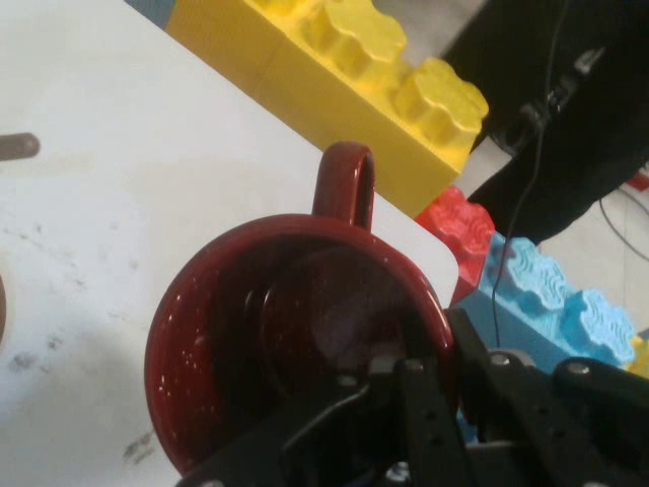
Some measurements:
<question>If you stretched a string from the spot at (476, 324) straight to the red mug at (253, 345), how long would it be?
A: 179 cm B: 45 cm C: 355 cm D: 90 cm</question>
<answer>D</answer>
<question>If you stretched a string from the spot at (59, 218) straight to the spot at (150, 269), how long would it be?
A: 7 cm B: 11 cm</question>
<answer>A</answer>
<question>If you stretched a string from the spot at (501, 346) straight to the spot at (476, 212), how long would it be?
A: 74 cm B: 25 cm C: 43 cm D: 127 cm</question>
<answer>B</answer>
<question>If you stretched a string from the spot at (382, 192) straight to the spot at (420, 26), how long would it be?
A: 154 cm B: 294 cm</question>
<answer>A</answer>
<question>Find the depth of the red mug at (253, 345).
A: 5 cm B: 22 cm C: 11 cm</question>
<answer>B</answer>
